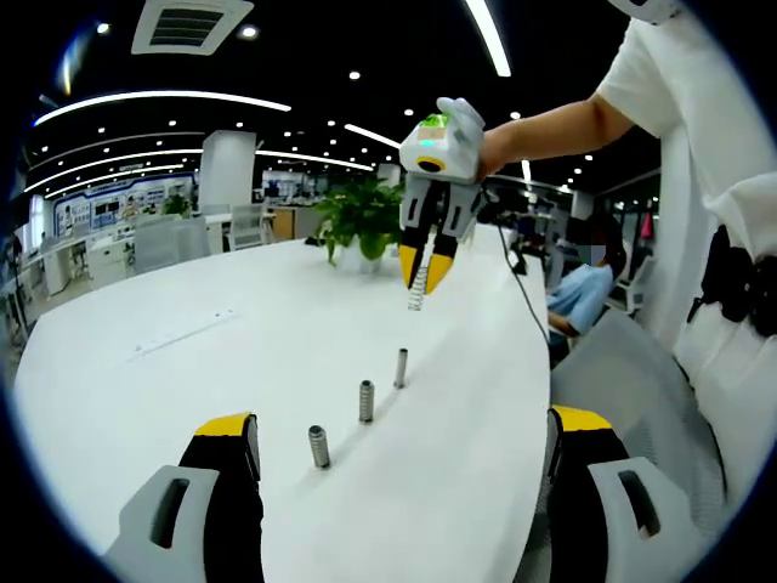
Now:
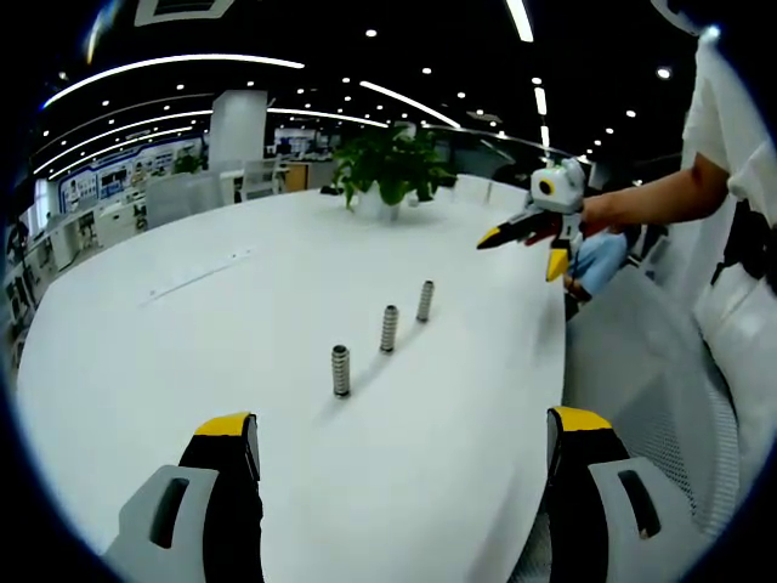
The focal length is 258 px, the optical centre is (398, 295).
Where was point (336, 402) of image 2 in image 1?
[317, 473]
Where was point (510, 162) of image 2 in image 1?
[494, 199]
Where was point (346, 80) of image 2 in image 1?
[331, 123]
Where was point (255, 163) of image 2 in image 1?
[243, 208]
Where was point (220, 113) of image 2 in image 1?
[210, 153]
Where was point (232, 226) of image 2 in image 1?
[218, 280]
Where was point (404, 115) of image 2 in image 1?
[389, 158]
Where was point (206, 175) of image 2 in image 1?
[195, 220]
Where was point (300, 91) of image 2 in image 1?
[287, 134]
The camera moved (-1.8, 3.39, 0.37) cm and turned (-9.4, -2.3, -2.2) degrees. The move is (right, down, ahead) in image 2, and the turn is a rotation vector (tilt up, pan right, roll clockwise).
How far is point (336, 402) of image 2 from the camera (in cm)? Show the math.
In image 1: (317, 473)
Lens distortion: too large to triangulate
Depth ≈ 22.3 cm
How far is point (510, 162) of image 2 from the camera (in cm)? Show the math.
In image 1: (494, 199)
Lens distortion: too large to triangulate
Depth ≈ 477.4 cm
